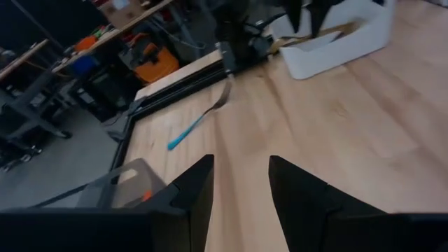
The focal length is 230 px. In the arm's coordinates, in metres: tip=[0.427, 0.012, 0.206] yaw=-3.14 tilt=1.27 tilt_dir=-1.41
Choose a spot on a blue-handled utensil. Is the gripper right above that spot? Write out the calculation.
Blue-handled utensil: pixel (222, 99)
Where the gripper would land: below the image
Gap right in the image ≈ -0.106 m
Gap up in the image ≈ 0.378 m
Image right, in the arm's axes = (cos(yaw), sin(yaw)) = (cos(-3.14), sin(-3.14)) = (-1.000, -0.002)
Image up, in the arm's axes = (-sin(yaw), cos(yaw)) = (0.002, -1.000)
Move = gap right * image right + gap up * image up = -0.106 * (-1.000, -0.002) + 0.378 * (0.002, -1.000) = (0.107, -0.378) m
Goal = tip + move = (0.427, 0.012) + (0.107, -0.378) = (0.534, -0.366) m
Length of the move = sqrt(0.107^2 + (-0.378)^2) = 0.393 m
Lined up (within 0.02 m)? 0.393 >= 0.02, so no
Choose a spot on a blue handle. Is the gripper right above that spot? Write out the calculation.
Blue handle: pixel (173, 143)
Where the gripper would land: below the image
Gap right in the image ≈ -0.232 m
Gap up in the image ≈ 0.292 m
Image right, in the arm's axes = (cos(yaw), sin(yaw)) = (cos(-3.14), sin(-3.14)) = (-1.000, -0.002)
Image up, in the arm's axes = (-sin(yaw), cos(yaw)) = (0.002, -1.000)
Move = gap right * image right + gap up * image up = -0.232 * (-1.000, -0.002) + 0.292 * (0.002, -1.000) = (0.233, -0.292) m
Goal = tip + move = (0.427, 0.012) + (0.233, -0.292) = (0.660, -0.280) m
Length of the move = sqrt(0.233^2 + (-0.292)^2) = 0.374 m
Lined up (within 0.02 m)? 0.374 >= 0.02, so no
